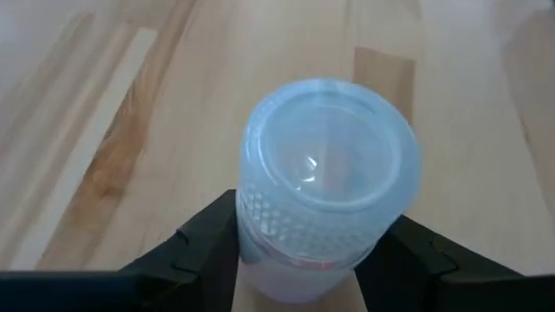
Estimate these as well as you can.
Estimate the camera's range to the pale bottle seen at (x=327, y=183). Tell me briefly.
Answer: 69 millimetres or so.
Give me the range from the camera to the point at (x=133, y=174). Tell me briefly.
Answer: It's 123 millimetres away.
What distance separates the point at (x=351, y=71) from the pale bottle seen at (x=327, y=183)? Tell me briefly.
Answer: I'd say 113 millimetres.
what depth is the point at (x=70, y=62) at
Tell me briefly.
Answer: Its depth is about 143 millimetres.
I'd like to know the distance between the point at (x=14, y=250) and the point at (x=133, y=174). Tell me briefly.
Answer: They're about 43 millimetres apart.
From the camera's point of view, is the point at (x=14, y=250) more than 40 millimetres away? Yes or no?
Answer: yes
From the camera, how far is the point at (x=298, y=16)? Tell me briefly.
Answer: 182 millimetres or so.
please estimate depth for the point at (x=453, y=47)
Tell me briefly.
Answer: That's 190 millimetres.
